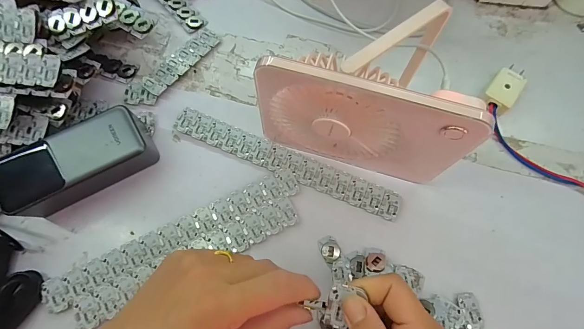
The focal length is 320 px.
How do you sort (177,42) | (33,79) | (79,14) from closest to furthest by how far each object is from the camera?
(33,79), (79,14), (177,42)

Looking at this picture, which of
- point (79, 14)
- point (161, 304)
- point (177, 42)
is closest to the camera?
point (161, 304)

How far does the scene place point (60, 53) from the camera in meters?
0.328

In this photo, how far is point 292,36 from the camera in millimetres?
402

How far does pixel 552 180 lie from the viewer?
1.118ft

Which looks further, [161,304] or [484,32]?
[484,32]

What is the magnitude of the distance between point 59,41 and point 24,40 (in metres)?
0.034

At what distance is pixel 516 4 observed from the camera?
0.423 m

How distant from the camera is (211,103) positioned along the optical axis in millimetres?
366

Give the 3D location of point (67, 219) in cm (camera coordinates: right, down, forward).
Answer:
(-22.5, 5.5, 32.2)

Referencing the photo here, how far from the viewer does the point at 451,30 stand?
40.8 cm

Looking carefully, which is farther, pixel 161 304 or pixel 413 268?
pixel 413 268

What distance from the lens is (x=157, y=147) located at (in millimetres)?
347

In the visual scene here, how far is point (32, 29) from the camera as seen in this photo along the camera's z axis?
29.9 cm

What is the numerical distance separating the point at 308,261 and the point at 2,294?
26.3cm

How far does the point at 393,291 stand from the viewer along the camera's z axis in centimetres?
21.1

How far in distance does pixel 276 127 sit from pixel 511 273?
265 mm

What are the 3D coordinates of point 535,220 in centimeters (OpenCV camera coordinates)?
(24.6, 5.7, 32.5)

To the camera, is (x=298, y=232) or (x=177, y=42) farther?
(x=177, y=42)

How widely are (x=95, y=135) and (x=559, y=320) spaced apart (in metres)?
0.454

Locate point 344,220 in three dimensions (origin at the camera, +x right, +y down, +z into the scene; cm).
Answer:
(5.2, 5.6, 32.1)

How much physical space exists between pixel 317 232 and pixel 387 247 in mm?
69

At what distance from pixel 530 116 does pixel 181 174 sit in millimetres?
395
